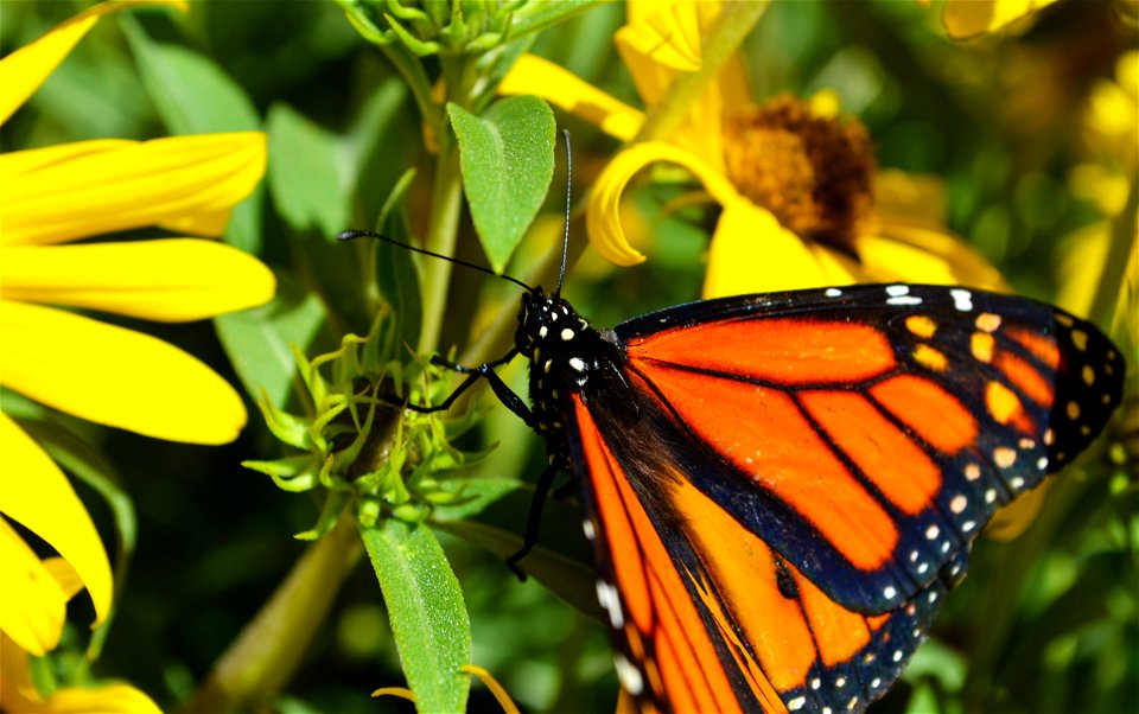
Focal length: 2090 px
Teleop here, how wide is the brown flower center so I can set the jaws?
1.7 centimetres
